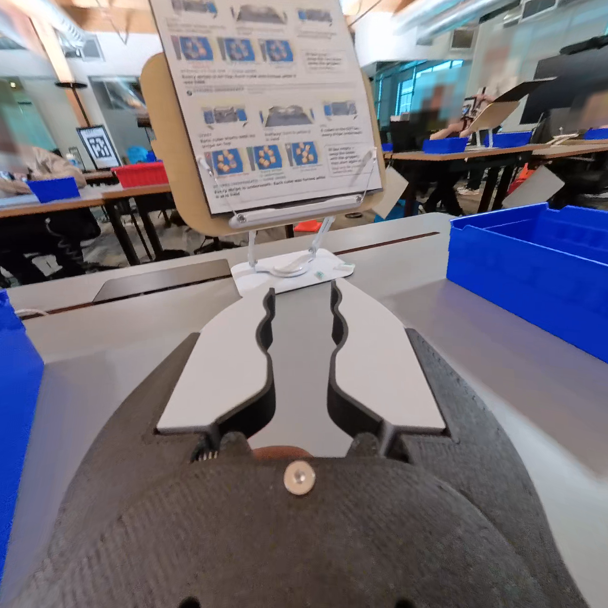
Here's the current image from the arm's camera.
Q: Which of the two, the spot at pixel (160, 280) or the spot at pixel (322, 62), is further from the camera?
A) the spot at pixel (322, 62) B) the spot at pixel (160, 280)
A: B) the spot at pixel (160, 280)
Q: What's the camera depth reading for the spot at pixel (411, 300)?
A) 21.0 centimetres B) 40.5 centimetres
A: B) 40.5 centimetres
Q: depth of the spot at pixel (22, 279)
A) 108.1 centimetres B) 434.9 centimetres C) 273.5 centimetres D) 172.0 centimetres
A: D) 172.0 centimetres
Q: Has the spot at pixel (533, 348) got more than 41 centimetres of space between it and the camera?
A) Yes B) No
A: B) No
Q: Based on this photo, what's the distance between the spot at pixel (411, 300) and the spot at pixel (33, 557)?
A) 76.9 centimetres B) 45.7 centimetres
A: B) 45.7 centimetres
